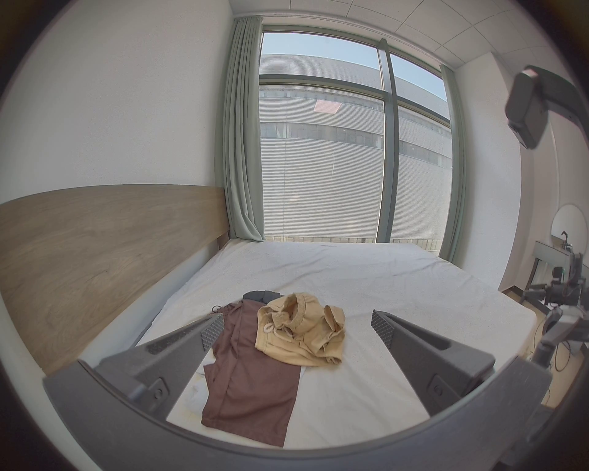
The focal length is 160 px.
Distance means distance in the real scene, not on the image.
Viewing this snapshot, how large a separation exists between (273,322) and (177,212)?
68.9cm

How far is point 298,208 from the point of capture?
5.170 feet

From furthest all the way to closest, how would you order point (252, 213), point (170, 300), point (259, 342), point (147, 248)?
point (252, 213)
point (170, 300)
point (147, 248)
point (259, 342)

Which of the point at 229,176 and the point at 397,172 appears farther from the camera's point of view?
the point at 397,172

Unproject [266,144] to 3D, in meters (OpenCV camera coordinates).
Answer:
(-0.263, -0.885, 1.395)

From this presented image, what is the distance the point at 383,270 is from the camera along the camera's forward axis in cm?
93.8

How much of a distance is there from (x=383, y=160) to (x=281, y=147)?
1.09m

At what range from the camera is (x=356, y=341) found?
17.54 inches

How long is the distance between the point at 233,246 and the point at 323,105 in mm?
1613

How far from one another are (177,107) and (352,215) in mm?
1690

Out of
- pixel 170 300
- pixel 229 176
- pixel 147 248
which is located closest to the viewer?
pixel 147 248

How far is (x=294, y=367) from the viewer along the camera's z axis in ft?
1.15

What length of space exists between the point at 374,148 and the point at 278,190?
44.26 inches

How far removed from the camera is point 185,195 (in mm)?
750

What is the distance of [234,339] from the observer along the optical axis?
14.91 inches

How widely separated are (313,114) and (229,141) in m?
0.87

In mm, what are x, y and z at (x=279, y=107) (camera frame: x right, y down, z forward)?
(-148, -1272, 1307)

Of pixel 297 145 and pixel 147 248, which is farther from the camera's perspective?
pixel 297 145

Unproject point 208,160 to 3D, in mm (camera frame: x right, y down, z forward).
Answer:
(-665, -582, 1071)

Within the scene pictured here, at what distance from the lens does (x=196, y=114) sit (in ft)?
2.58

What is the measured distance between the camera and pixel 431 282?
0.76 metres

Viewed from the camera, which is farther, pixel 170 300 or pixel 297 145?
pixel 297 145

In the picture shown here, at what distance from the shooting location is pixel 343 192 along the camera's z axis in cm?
156.2
